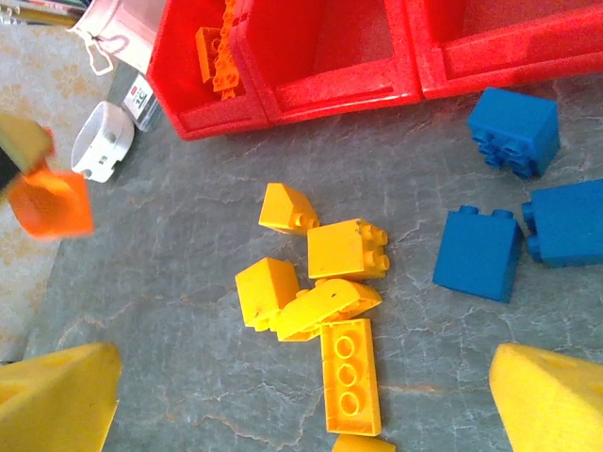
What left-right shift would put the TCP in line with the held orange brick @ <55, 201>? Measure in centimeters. left by 12.6 centimeters
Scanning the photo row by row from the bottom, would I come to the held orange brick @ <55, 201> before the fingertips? no
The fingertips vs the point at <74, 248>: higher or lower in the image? lower
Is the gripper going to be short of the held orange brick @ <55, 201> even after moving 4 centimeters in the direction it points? yes
